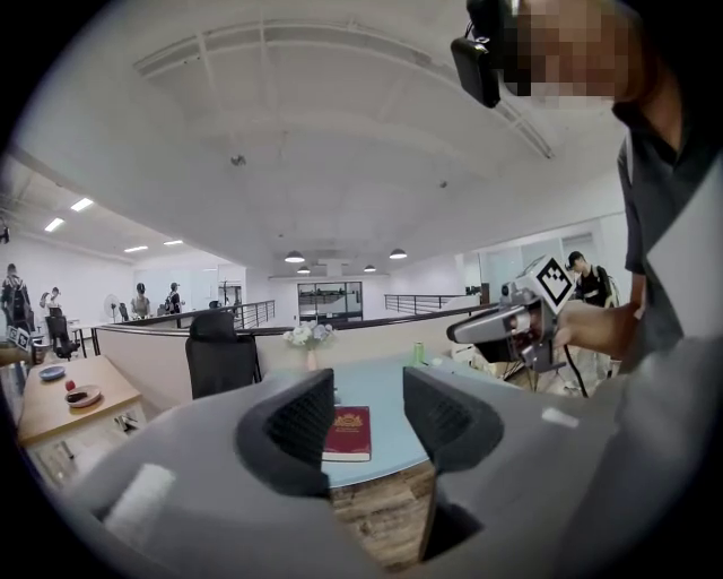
Could you estimate how far point x=400, y=195 is from the camera, in m? Answer in JSON. -> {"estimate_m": 3.55}
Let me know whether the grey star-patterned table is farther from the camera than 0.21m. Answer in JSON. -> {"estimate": null}
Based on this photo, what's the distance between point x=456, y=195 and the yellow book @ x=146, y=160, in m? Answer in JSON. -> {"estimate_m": null}
Let me know the depth of the red book. [m] Answer in JSON. -> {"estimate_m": 0.44}
Where in the image can you see any worktop? Answer in JSON. -> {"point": [385, 389]}
